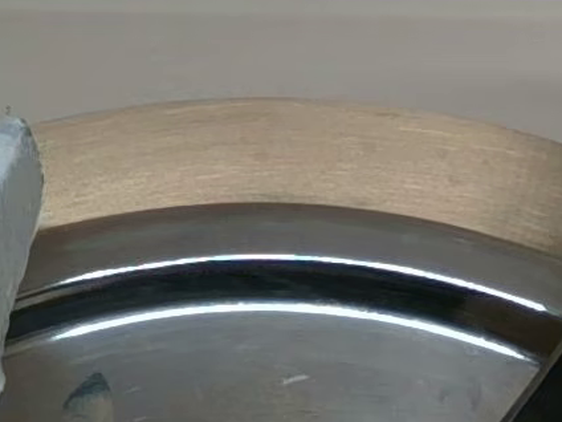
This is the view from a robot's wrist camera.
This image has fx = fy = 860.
How far is the spot at (77,63) from where the picture was taken in cm?
19.4 centimeters
Tell me the distance from the viewpoint to the spot at (540,252). Answer in cm.
15.2 centimeters
Which one is closer to the lens, the spot at (194,414) or the spot at (427,39), in this image?
the spot at (194,414)
How far back from the lens is the spot at (357,382) in cm?
14.3 centimeters
Report the depth value at the spot at (391,153). Answer in cm.
16.8 centimeters
